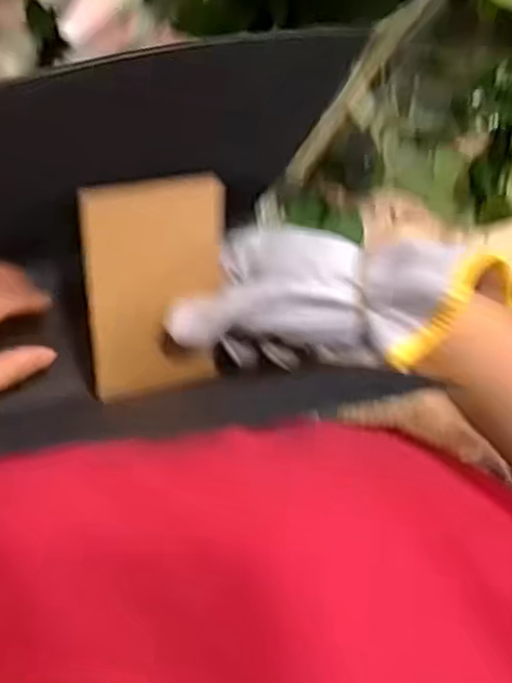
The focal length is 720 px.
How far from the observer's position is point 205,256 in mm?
432

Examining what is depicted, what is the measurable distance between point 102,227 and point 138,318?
0.07 meters

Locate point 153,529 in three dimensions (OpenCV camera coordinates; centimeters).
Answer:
(-3.1, 5.4, 21.2)

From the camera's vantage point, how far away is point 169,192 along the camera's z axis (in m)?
0.41

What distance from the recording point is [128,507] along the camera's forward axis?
0.22 m

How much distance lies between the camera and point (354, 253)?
419mm

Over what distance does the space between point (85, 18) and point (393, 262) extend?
0.22 metres

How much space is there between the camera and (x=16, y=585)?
0.19 meters

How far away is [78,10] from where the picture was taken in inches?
15.53

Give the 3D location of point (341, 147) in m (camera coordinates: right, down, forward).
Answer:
(0.064, -0.155, 0.576)

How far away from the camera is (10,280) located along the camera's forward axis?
439mm

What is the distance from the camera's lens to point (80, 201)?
0.39 m

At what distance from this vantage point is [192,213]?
1.369 feet

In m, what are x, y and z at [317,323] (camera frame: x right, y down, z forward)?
(0.031, -0.012, 0.412)
